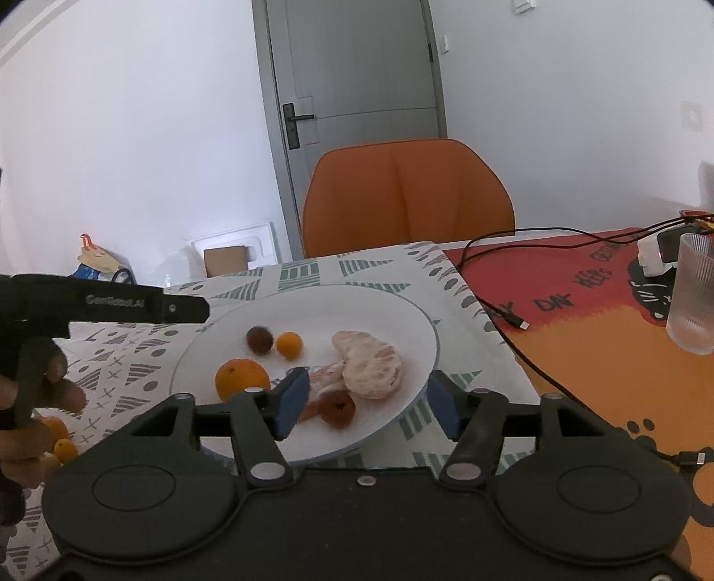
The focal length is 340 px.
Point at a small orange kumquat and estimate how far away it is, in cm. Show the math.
Pixel: (289, 344)
Edge pixels: (278, 337), (301, 354)
Apparent span = √((301 - 278)² + (354 - 337)²) = 29 px
True span ≈ 2.5 cm
Depth = focal length · true span / apparent span = 340 · 2.5 / 29 = 29.3 cm
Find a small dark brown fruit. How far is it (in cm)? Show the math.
Pixel: (260, 340)
Edge pixels: (249, 329), (270, 350)
Apparent span = √((270 - 249)² + (350 - 329)²) = 30 px
True span ≈ 2.6 cm
Depth = focal length · true span / apparent span = 340 · 2.6 / 30 = 29.5 cm
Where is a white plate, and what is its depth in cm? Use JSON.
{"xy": [402, 313], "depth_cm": 27.9}
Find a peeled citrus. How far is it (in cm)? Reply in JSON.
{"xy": [371, 364], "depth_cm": 23.2}
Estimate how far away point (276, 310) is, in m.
0.319
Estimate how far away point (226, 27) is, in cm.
115.9
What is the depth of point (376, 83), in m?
1.405
